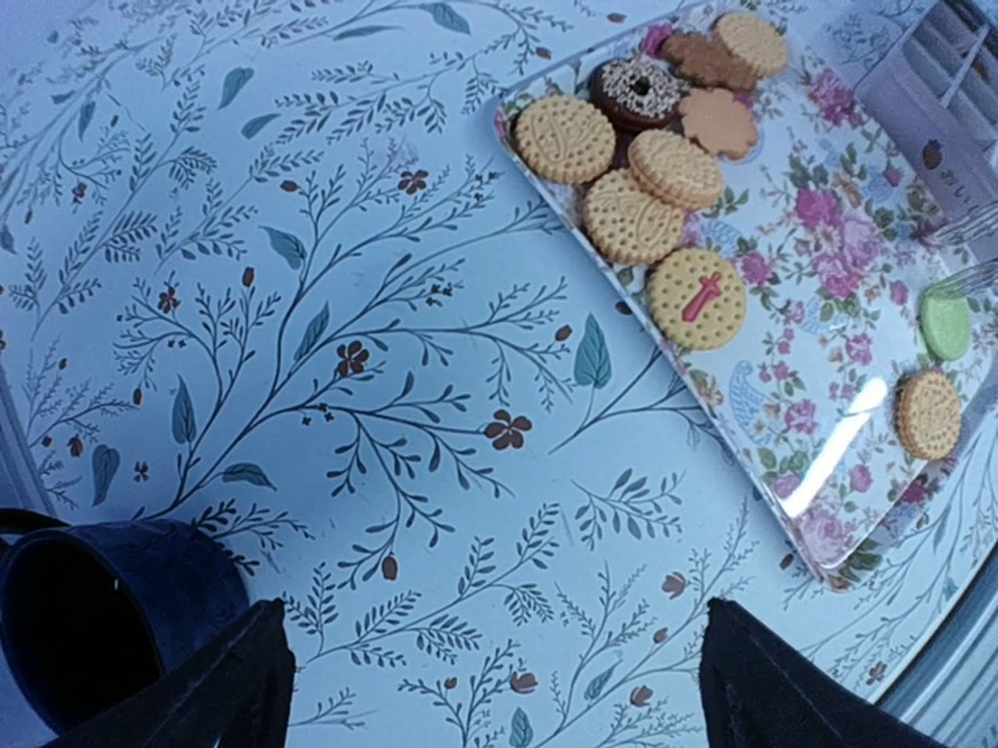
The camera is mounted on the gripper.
Seen from the gripper's frame, the fingertips reach the dark blue cup by moving 16.0cm to the left, 8.7cm down and 4.3cm forward.
The lateral move that lines the hand up with the floral tray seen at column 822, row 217 is 17.7cm to the right.
Counting only the direction the gripper points, the floral tray is ahead of the jaw tips by 19.2cm.
The lateral and vertical move bringing the gripper in line with the brown cookie seen at column 719, row 120 is 11.4cm to the right and 9.9cm up.
Looking down the gripper's axis, the fingertips are behind the brown cookie seen at column 719, row 120 by 20.5cm.
